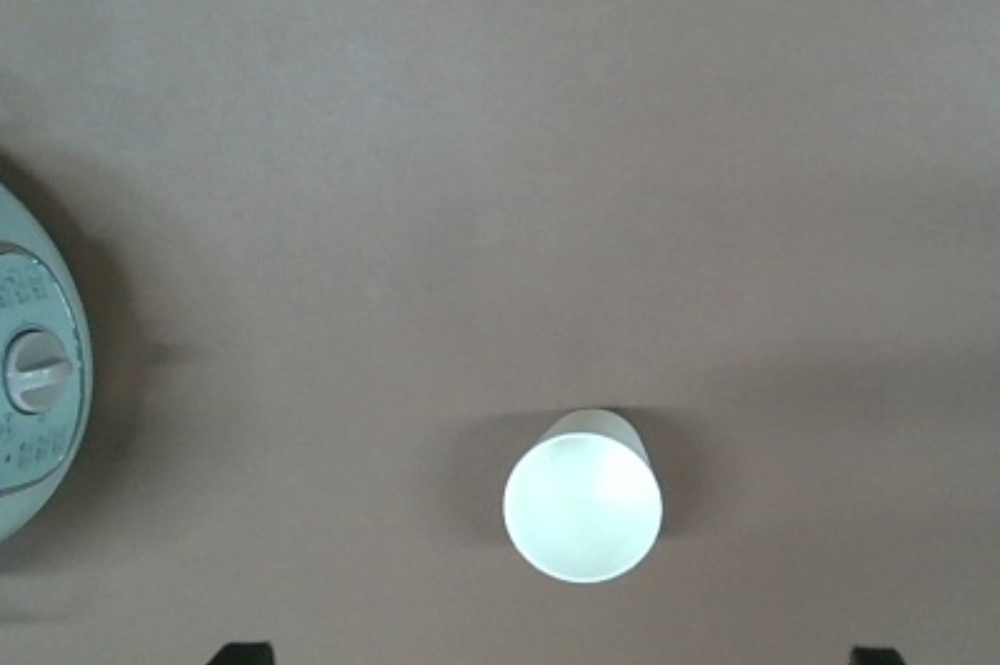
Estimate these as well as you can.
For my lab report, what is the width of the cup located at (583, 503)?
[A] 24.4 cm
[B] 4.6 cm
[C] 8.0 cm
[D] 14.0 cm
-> C
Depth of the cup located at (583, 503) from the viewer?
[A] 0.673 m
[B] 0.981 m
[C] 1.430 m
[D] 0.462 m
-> D
